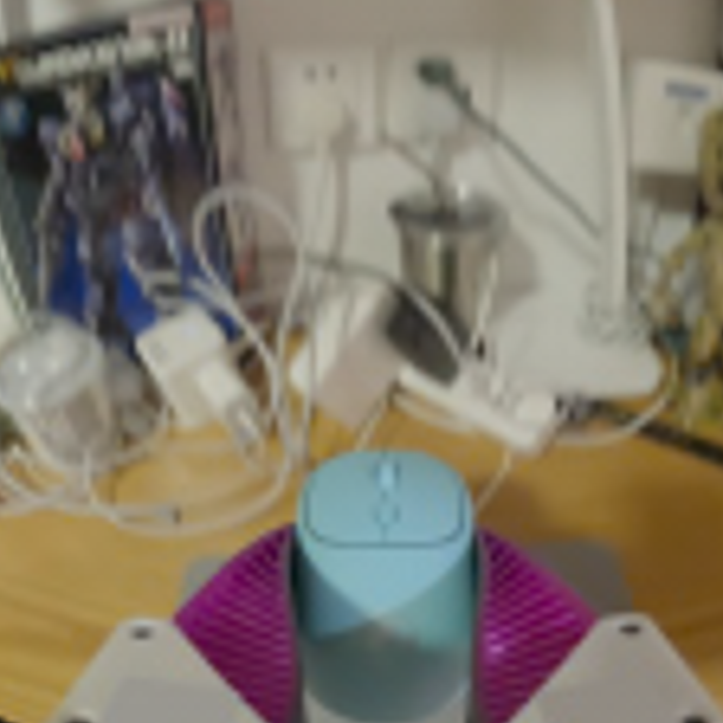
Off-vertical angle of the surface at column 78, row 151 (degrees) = 0
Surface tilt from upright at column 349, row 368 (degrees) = 1
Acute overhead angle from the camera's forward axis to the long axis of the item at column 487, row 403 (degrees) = 45
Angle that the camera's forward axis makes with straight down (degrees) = 53
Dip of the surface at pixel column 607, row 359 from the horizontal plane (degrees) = 6
